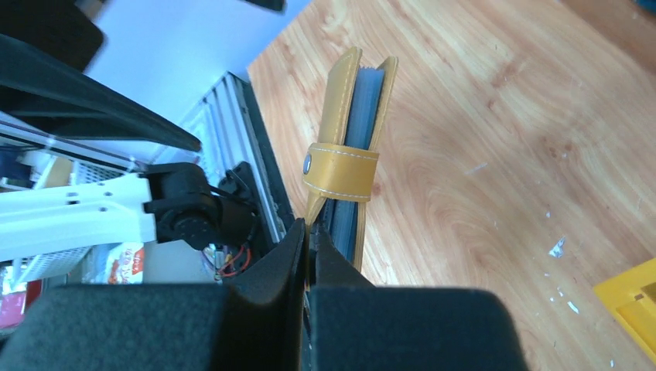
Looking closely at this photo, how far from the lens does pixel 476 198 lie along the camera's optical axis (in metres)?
0.302

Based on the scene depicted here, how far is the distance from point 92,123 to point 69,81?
0.041 m

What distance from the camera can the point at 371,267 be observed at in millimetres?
347

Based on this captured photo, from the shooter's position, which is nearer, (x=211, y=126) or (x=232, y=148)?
(x=232, y=148)

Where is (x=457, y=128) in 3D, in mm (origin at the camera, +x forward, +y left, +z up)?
(330, -132, 55)

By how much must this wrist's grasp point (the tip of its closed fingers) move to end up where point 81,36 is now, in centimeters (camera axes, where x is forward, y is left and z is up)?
(1.8, 11.8, 9.4)

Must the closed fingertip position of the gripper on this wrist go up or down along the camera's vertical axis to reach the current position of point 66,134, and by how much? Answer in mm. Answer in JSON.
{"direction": "up", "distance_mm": 44}

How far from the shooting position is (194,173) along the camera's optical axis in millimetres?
383

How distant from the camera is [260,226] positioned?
454 mm

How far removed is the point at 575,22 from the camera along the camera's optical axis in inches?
11.42

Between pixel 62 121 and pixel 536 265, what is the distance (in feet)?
1.075

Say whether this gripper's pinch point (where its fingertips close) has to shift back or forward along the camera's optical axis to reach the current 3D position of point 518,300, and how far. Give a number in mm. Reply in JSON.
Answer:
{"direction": "forward", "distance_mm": 114}

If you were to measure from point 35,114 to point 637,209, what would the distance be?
1.200 feet

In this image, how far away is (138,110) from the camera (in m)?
0.142

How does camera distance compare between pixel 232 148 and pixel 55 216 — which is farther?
pixel 232 148

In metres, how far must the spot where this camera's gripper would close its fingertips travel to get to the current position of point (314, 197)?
0.018

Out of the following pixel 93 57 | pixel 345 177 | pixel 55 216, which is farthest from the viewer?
pixel 55 216

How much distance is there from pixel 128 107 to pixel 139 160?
2.096 feet

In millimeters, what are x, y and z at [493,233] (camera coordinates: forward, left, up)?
(286, -146, -43)

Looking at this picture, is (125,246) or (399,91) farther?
(125,246)

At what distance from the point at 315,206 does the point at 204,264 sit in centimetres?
43.4

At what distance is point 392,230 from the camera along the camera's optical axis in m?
0.344

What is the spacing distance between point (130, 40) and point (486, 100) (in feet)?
1.708

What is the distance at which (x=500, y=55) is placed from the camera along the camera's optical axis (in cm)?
32.3

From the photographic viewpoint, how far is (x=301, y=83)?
0.489 m

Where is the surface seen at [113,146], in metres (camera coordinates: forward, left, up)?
(0.654, 0.419, 0.074)

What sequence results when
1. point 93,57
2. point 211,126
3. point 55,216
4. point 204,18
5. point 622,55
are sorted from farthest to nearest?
point 211,126, point 204,18, point 55,216, point 622,55, point 93,57
